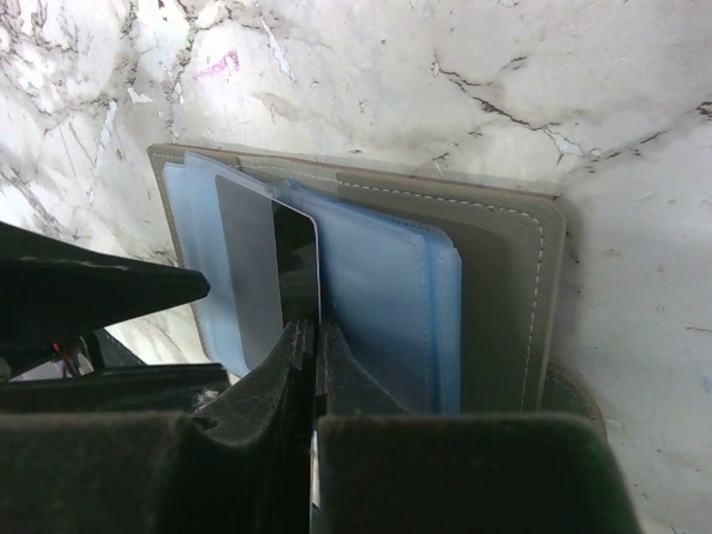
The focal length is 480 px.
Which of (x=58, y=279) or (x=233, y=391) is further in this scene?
(x=58, y=279)

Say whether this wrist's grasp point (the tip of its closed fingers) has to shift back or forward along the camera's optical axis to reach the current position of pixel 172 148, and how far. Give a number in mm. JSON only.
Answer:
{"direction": "forward", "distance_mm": 33}

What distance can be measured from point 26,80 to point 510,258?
0.285 metres

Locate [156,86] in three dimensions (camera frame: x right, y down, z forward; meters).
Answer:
(-0.076, -0.068, 0.178)

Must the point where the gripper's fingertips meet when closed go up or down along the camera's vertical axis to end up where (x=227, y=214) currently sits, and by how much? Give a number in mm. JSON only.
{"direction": "up", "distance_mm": 37}

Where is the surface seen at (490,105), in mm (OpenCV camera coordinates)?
(28, -34, 101)

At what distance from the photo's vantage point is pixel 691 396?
0.322 feet

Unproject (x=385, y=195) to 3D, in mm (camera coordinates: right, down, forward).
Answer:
(7, -18, 122)

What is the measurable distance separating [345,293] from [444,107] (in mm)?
53

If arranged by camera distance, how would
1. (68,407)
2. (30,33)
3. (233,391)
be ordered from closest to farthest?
(233,391) → (68,407) → (30,33)

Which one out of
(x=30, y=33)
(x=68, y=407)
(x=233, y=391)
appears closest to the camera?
(x=233, y=391)

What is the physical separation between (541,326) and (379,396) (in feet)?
0.143

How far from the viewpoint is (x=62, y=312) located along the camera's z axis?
15.9cm

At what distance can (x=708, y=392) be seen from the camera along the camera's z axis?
0.314 ft

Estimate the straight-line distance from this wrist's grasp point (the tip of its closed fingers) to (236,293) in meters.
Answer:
0.042

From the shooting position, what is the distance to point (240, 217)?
15.4 cm

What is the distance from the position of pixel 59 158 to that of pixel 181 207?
145 mm

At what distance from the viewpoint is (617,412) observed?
0.109 meters

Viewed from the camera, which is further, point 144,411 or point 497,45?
point 144,411

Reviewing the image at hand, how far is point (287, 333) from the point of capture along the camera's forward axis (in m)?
0.129

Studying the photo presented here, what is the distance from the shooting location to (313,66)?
0.127m

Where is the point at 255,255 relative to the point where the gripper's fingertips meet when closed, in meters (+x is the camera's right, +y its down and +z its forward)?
(-0.021, -0.023, 0.007)

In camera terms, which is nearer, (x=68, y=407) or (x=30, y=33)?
(x=68, y=407)

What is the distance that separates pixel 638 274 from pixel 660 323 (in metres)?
0.011

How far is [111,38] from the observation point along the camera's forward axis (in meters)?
0.185

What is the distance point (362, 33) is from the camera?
11.4cm

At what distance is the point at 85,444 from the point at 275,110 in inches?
4.95
